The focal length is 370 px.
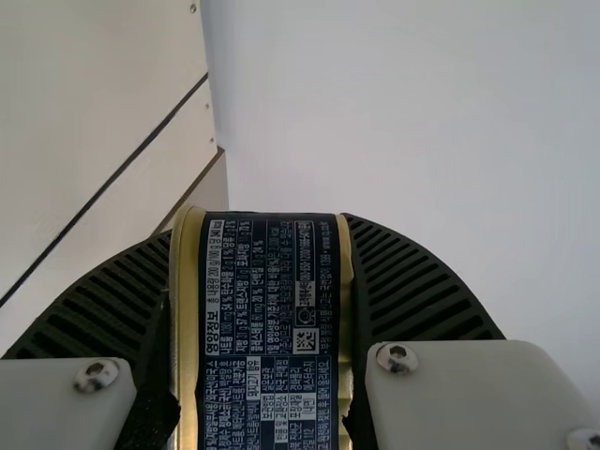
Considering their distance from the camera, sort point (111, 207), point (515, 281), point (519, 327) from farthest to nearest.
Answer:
point (519, 327), point (515, 281), point (111, 207)

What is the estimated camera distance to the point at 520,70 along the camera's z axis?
51.3 cm

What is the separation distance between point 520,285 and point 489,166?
34.4cm

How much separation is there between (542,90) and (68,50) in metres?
0.640

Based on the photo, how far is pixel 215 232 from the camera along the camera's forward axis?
0.326 ft

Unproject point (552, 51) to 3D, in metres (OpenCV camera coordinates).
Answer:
(0.335, -0.223, 0.481)

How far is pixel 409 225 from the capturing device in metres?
0.841

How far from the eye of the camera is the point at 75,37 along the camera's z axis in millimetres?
446

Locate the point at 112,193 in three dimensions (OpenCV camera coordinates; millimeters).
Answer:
(-350, -47, 675)

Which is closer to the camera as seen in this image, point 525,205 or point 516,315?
point 525,205

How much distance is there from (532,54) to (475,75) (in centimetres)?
7.3

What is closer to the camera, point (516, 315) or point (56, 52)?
point (56, 52)

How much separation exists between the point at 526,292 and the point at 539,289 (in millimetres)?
30

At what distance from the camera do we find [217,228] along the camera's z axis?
0.328ft

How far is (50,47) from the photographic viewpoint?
0.425m

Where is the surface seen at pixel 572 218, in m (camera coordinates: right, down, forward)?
(0.487, 0.000, 0.647)

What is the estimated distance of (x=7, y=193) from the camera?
0.474 metres

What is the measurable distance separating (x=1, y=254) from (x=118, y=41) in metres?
0.346

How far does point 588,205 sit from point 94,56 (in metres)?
0.806

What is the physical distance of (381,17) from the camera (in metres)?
0.542

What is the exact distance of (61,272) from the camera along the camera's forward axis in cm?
66.8

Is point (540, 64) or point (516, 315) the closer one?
point (540, 64)

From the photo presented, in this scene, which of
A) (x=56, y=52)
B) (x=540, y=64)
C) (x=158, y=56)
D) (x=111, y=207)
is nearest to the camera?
(x=56, y=52)
